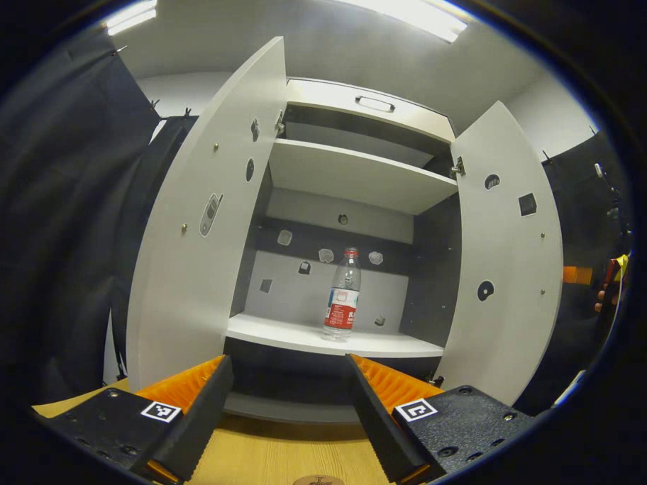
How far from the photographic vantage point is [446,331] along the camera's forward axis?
425 millimetres

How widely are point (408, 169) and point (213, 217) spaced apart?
43.1 centimetres

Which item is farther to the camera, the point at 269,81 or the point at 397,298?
the point at 397,298

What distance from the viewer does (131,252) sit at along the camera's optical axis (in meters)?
0.647

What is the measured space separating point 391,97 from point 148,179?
3.176 ft

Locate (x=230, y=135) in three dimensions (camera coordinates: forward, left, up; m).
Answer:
(0.207, 0.095, 0.135)

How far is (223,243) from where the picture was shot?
0.264 m

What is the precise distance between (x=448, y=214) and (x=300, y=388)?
677 mm

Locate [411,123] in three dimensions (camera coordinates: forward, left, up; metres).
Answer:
(0.481, -0.240, 0.342)

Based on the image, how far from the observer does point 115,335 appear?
0.542 metres

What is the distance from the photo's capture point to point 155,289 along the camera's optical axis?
0.127 meters

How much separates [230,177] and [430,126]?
1.802 feet

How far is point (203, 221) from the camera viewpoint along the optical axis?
0.639ft

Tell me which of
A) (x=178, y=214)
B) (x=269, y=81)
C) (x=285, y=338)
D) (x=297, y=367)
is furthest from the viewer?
(x=297, y=367)

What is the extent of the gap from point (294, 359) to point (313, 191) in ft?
1.899

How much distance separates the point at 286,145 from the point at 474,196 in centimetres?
43.5

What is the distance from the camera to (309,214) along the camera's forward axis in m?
0.672

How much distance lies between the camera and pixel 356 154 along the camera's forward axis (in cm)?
45.6

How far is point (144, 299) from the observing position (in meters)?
0.114

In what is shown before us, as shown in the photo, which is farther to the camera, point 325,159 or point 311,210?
point 311,210

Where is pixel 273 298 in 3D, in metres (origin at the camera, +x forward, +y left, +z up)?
(0.609, 0.138, -0.181)

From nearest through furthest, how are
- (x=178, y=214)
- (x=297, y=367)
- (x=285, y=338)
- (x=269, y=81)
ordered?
(x=178, y=214)
(x=269, y=81)
(x=285, y=338)
(x=297, y=367)
